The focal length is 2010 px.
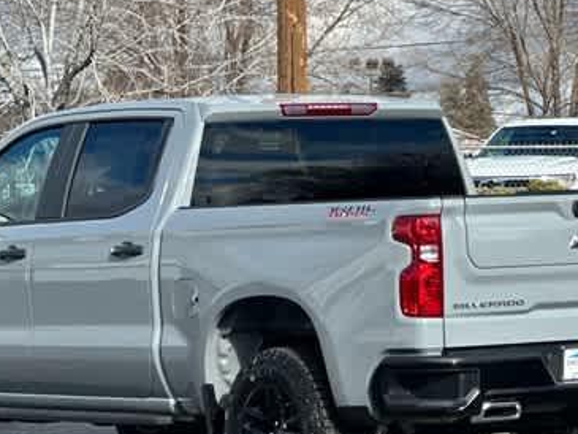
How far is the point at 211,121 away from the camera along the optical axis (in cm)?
1000

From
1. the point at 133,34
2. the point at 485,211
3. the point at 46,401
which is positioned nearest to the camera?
the point at 485,211

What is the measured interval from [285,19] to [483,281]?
12.6 metres

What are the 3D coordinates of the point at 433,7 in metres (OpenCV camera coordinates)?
(3.26, -4.75, 45.74)

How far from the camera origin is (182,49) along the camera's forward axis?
26362 millimetres

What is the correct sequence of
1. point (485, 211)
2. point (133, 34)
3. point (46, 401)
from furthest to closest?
point (133, 34), point (46, 401), point (485, 211)

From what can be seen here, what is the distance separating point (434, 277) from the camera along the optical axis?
8.52 metres

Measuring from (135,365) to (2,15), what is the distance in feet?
51.1

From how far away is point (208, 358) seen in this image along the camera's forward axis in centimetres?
952

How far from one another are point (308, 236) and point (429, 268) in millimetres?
703

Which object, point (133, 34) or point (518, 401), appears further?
point (133, 34)

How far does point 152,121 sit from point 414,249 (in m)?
2.17

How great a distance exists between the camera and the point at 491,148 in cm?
2878

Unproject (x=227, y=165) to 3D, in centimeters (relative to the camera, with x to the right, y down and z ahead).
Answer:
(-31, -25, 997)

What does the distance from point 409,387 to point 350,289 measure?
0.52 meters

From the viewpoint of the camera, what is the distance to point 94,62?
2451cm

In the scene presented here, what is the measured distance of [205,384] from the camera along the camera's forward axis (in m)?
9.56

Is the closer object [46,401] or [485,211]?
[485,211]

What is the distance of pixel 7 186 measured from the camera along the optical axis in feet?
35.3

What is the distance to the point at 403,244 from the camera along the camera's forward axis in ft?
28.0

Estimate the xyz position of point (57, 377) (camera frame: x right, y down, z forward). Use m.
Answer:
(-1.18, 0.82, 10.27)

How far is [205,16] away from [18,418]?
51.0 feet
